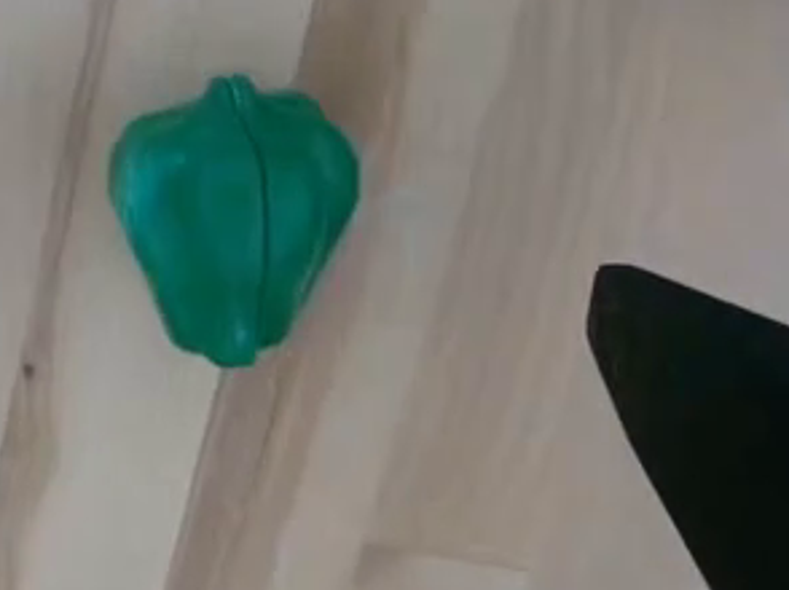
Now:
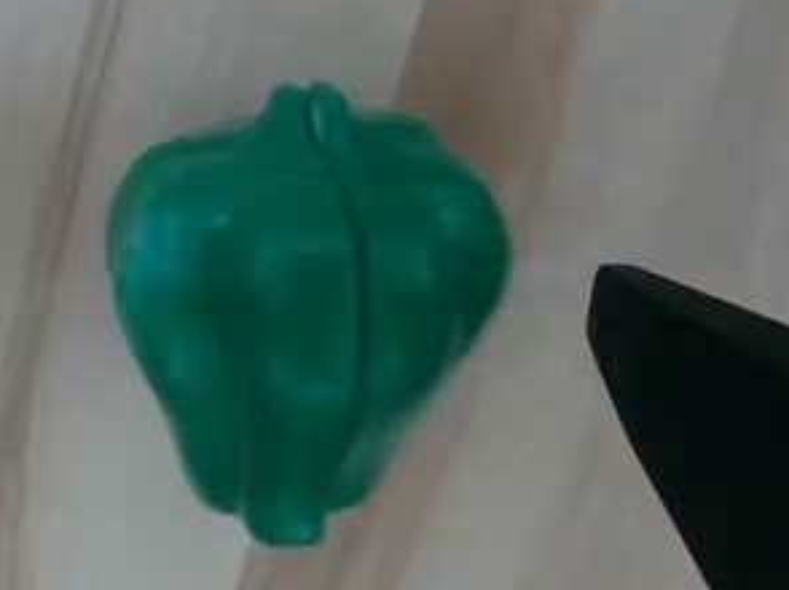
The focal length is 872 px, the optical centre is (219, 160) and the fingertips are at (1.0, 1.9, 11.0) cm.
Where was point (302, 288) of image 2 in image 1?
[229, 201]
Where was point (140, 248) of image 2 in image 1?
[132, 179]
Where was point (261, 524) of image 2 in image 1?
[219, 348]
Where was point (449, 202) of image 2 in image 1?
[319, 143]
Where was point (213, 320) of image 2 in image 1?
[178, 223]
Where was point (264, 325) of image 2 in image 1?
[208, 226]
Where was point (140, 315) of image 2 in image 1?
[133, 221]
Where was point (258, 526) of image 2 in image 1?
[215, 356]
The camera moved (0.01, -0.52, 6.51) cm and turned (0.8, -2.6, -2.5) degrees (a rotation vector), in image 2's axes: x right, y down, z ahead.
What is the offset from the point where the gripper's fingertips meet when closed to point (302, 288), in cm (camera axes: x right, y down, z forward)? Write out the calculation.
Same point in image 1: (229, 201)
Lens distortion: small
Corrected for the turn = (229, 201) rotated by (-0.8, 2.6, 2.5) degrees = (267, 215)
Disparity in y = 215 - 288 = -73 px
Pixels from centre = 215 - 160 = 55 px
Depth = (focal length * move down - pixels from centre * move ahead) / disparity = (872 * (-0.52) - 55 * 6.51) / (-73) = (-453.44 - 358.05) / (-73) = -811.49 / (-73) = 11.1 cm
Right of the camera = (x - centre x) * depth / focal length = (302 - 219) * 11.1 / 872 = 1.1 cm
Down from the camera = (y - centre y) * depth / focal length = (288 - 160) * 11.1 / 872 = 1.6 cm
Offset = (right, down, depth) - fingertips = (1.1, 1.6, 11.1) - (1.0, 1.9, 11.0) = (0.1, -0.3, 0.1) cm
Is that point where the fingertips would close? yes
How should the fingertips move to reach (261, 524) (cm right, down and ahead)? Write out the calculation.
Same point in image 1: (219, 348)
Lens distortion: small
Corrected for the turn = (219, 348) rotated by (-0.8, 2.6, 2.5) degrees = (250, 362)
Disparity in y = 362 - 524 = -162 px
Pixels from centre = 362 - 160 = 202 px
Depth = (focal length * move down - pixels from centre * move ahead) / disparity = (872 * (-0.52) - 202 * 6.51) / (-162) = (-453.44 - 1315.02) / (-162) = -1768.46 / (-162) = 10.9 cm
Right of the camera = (x - centre x) * depth / focal length = (261 - 219) * 10.9 / 872 = 0.5 cm
Down from the camera = (y - centre y) * depth / focal length = (524 - 160) * 10.9 / 872 = 4.5 cm
Offset = (right, down, depth) - fingertips = (0.5, 4.5, 10.9) - (1.0, 1.9, 11.0) = (-0.5, 2.6, -0.1) cm
Is that point where the fingertips would close? no
